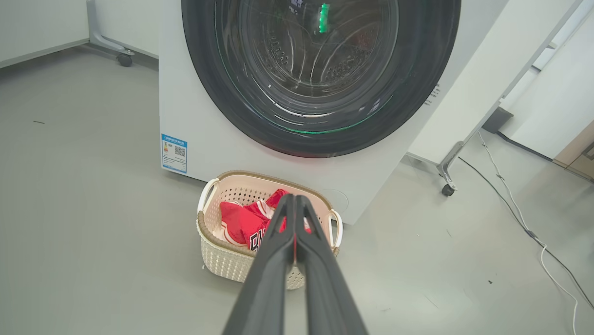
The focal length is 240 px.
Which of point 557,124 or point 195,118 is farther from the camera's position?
point 557,124

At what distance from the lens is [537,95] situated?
2523 mm

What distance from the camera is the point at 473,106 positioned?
3.757ft

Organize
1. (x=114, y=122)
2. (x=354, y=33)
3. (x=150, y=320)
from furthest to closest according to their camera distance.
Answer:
1. (x=114, y=122)
2. (x=354, y=33)
3. (x=150, y=320)

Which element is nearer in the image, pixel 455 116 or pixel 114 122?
pixel 114 122

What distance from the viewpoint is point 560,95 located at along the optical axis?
8.126ft

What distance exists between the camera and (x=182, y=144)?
0.621 m

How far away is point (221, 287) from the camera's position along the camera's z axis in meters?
0.466

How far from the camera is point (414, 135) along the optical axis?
55.4 cm

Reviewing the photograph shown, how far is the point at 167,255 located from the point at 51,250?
192 millimetres

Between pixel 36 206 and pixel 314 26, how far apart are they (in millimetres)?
660

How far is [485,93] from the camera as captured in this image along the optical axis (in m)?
1.109

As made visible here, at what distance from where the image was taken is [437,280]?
715mm

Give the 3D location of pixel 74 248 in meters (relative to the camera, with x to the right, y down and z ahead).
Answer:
(-0.408, 0.148, 0.419)

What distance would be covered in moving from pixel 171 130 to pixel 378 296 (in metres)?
0.674

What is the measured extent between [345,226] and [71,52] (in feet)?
4.077

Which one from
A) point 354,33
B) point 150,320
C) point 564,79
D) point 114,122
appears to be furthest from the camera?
point 564,79

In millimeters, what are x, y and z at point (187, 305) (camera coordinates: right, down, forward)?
(-198, 251, 419)

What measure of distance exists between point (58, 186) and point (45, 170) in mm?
61

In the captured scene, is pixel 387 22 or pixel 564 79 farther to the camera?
pixel 564 79

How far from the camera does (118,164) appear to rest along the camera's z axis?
1.989 feet

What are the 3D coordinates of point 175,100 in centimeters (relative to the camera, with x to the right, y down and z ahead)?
(-28.5, -15.6, 56.6)

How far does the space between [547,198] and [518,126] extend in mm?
1236
